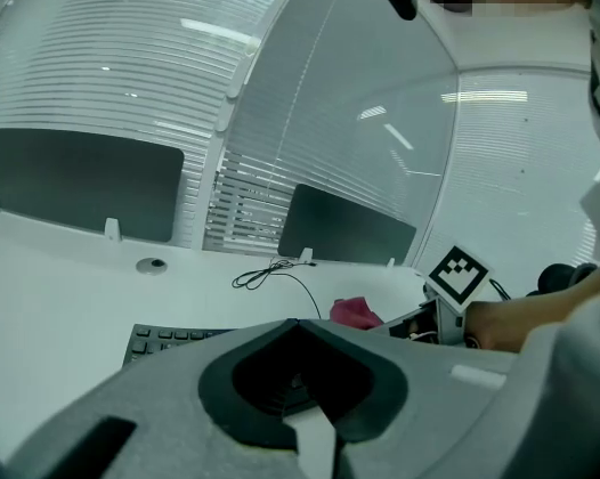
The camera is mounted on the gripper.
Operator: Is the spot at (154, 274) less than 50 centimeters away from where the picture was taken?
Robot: Yep
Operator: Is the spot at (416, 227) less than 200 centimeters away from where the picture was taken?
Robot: Yep
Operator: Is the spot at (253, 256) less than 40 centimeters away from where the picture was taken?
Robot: Nope
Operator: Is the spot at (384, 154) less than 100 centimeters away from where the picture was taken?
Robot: Yep
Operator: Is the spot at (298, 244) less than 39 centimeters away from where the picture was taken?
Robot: Nope
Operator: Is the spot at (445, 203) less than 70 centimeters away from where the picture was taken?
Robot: Nope
